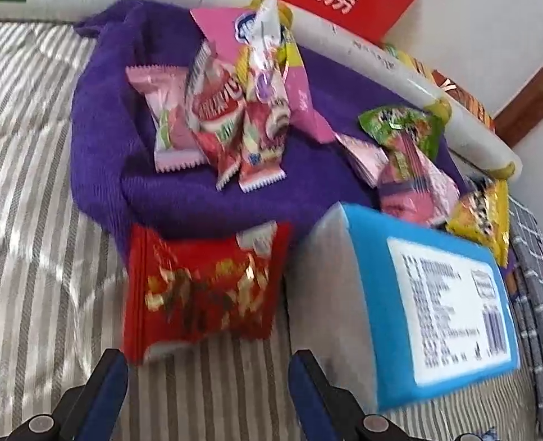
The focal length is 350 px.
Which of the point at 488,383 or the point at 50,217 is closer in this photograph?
the point at 50,217

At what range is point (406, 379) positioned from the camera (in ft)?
0.374

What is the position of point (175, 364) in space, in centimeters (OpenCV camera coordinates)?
(-3.9, 6.0, 13.1)

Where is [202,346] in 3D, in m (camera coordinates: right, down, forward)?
(-0.030, 0.055, 0.142)

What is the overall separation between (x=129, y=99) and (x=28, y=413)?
0.506 feet

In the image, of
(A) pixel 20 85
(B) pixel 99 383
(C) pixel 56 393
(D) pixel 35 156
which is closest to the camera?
(B) pixel 99 383

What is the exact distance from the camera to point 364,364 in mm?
116

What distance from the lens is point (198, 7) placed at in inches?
9.50

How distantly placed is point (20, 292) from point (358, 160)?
0.742 ft

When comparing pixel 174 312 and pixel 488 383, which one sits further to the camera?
pixel 488 383

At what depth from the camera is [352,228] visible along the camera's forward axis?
0.141m

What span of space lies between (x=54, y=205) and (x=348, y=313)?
142 millimetres

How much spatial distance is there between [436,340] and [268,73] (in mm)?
157

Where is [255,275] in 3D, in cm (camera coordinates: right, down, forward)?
(-0.6, 2.2, 13.4)

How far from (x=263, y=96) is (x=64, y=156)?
0.372 ft

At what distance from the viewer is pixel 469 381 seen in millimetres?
136

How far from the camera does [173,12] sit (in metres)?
0.234

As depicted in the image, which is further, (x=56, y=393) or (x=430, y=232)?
(x=430, y=232)

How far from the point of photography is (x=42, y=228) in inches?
5.26

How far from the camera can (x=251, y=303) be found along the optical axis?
0.134 m

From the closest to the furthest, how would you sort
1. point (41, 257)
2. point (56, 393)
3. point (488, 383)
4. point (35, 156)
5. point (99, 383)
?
point (99, 383) → point (56, 393) → point (41, 257) → point (35, 156) → point (488, 383)

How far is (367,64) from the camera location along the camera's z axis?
0.324 metres

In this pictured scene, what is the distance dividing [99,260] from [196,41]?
202 mm
